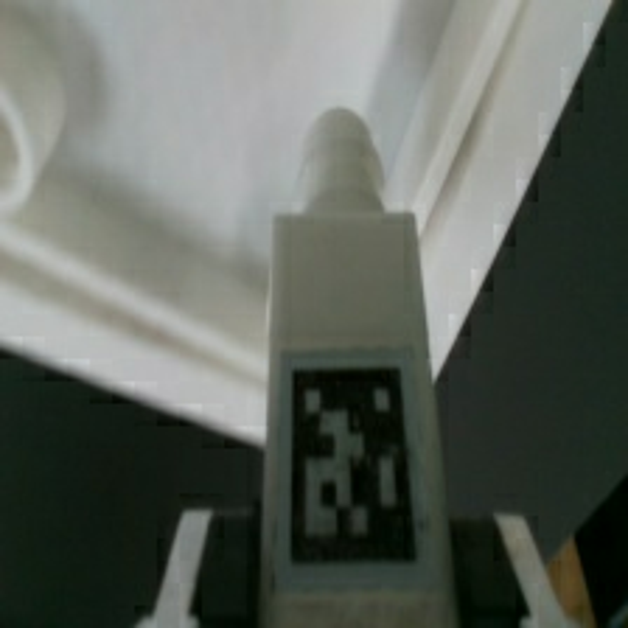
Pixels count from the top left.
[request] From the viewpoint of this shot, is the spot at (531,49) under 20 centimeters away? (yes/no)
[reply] yes
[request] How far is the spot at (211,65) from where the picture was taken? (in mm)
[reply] 155 millimeters
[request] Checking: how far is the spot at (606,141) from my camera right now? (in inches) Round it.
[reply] 7 inches
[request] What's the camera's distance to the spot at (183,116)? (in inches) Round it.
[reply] 6 inches
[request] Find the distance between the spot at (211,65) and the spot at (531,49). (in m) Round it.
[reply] 0.10 meters
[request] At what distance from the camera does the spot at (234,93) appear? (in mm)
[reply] 159 millimeters
